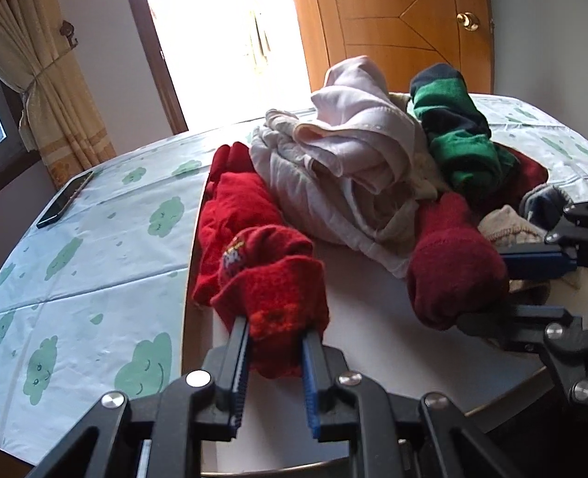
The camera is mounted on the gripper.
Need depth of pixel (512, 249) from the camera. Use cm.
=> ~12.2cm
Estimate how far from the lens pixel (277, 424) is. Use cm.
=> ~11.7cm
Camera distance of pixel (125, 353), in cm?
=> ~15.9cm
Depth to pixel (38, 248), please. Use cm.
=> ~29.8cm
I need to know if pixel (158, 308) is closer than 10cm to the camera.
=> Nope
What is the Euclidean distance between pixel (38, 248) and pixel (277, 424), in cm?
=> ~42.6cm
